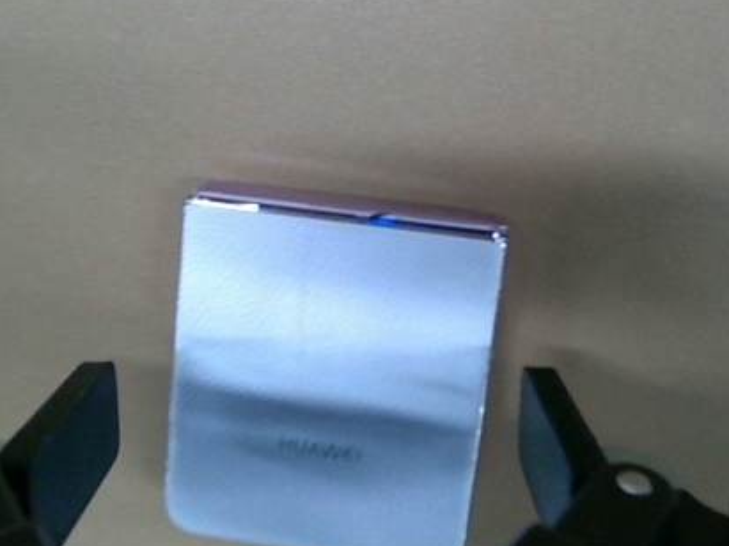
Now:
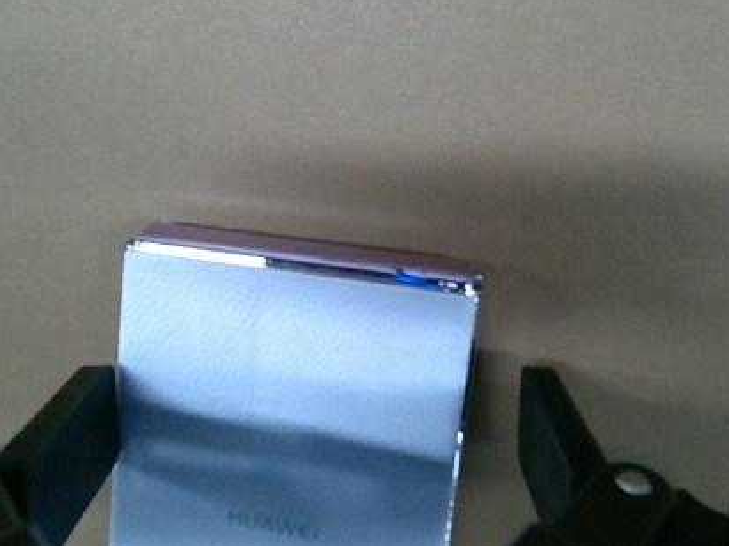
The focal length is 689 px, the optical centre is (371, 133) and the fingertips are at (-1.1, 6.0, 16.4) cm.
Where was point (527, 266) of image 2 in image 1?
[542, 252]
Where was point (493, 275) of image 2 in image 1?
[515, 246]
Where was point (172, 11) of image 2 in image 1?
out of view
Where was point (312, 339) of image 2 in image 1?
[356, 284]
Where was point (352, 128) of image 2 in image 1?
[389, 96]
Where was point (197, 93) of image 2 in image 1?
[248, 62]
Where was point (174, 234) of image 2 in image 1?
[230, 191]
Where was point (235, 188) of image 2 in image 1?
[281, 150]
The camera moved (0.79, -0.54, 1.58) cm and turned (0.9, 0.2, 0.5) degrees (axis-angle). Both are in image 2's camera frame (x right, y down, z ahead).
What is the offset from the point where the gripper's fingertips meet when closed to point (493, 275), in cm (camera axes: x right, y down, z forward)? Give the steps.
Same point in image 1: (515, 246)
Lens distortion: small
With the camera's turn undone = (515, 246) rotated by (-0.9, -0.2, -0.5) degrees = (514, 256)
Parallax in x = 514 − 493 = 21 px
Pixels from centre = 514 − 371 = 143 px
Depth = (focal length × move right − pixels from centre × move ahead) / parallax = (689 × 0.79 − 143 × 1.58) / 21 = (544.31 − 225.94) / 21 = 318.37 / 21 = 15.2 cm
Right of the camera = (x − centre x) × depth / focal length = (493 − 371) × 15.2 / 689 = 2.7 cm
Down from the camera = (y − centre y) × depth / focal length = (275 − 133) × 15.2 / 689 = 3.1 cm
From the fingertips = (right, down, depth) − fingertips = (2.7, 3.1, 15.2) − (-1.1, 6.0, 16.4) = (3.8, -2.9, -1.2) cm
Is that point where the fingertips would close? no
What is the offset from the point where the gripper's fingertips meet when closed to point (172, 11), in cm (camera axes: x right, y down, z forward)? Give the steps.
Same point in image 1: out of view, so can't triangulate
Estimated depth ≈ 15.2 cm
Right of the camera = (x − centre x) × depth / focal length = (172 − 371) × 15.2 / 689 = -4.4 cm
Down from the camera = (y − centre y) × depth / focal length = (11 − 133) × 15.2 / 689 = -2.7 cm
From the fingertips = (right, down, depth) − fingertips = (-4.4, -2.7, 15.2) − (-1.1, 6.0, 16.4) = (-3.3, -8.7, -1.2) cm
Is that point where the fingertips would close? no
